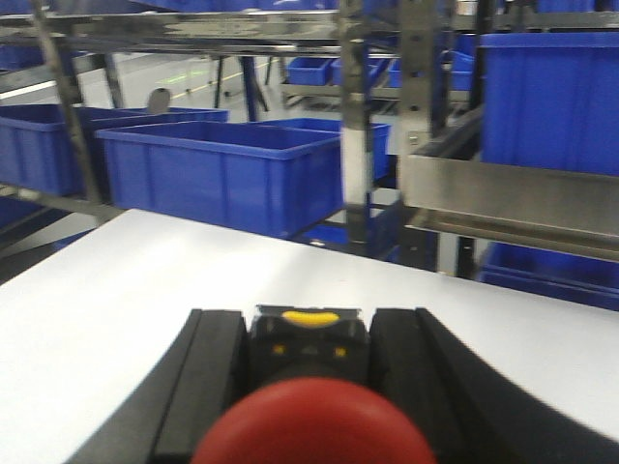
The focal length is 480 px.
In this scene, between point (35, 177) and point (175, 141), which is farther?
point (35, 177)

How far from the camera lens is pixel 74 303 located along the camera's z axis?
68.0 centimetres

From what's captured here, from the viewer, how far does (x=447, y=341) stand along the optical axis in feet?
0.32

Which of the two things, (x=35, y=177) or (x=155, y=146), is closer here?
(x=155, y=146)

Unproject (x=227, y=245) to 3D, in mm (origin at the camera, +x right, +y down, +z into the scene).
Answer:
(-134, 46, 789)

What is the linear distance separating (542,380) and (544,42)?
0.36m

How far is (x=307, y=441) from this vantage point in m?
0.07

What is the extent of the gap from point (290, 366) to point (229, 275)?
0.63 m

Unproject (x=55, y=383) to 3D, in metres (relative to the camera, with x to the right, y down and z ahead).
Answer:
(-0.287, 0.188, 0.546)

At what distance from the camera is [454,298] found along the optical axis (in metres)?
0.63

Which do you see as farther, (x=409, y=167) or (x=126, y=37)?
(x=126, y=37)

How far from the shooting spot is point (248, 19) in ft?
2.42

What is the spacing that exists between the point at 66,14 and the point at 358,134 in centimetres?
66.6

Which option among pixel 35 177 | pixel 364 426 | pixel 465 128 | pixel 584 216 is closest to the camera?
pixel 364 426

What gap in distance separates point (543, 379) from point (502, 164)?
244 millimetres

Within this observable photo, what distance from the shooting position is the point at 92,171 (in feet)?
3.54

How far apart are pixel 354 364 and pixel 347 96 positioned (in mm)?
663

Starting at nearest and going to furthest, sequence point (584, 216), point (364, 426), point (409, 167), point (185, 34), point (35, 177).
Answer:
point (364, 426), point (584, 216), point (409, 167), point (185, 34), point (35, 177)

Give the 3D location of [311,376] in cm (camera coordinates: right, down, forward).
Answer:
(0.1, 3.2, 9.6)

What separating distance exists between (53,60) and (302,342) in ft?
3.49

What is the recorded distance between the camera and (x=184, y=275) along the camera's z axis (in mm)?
722

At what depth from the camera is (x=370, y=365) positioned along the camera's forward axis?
0.343 ft

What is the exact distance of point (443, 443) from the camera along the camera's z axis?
3.00 inches
